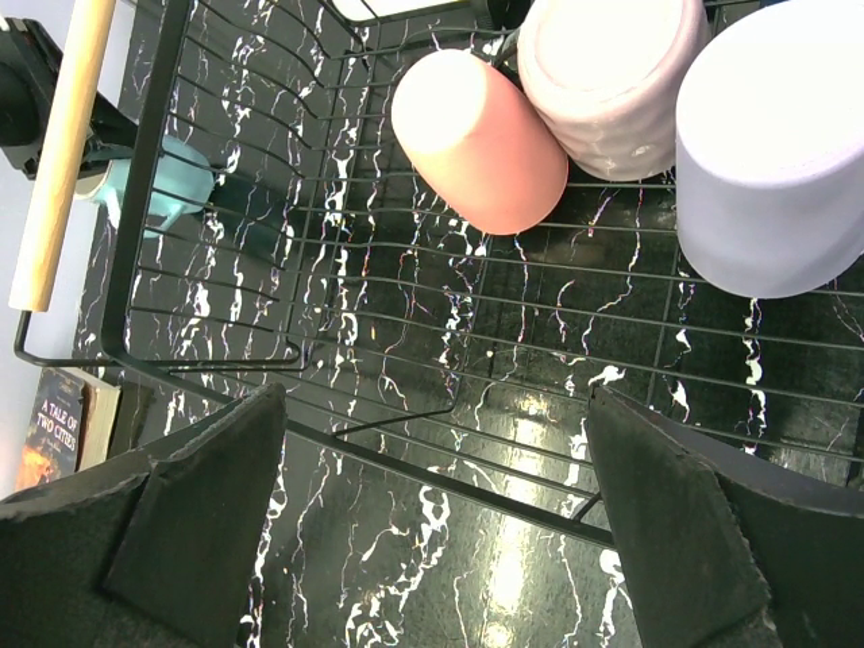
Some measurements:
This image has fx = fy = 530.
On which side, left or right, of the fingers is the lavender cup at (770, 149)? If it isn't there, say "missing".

Right

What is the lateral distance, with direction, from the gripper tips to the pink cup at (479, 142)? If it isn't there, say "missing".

Right: 2.3 centimeters

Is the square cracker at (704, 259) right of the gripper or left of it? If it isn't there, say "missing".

missing

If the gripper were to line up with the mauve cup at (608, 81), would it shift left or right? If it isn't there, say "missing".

Right

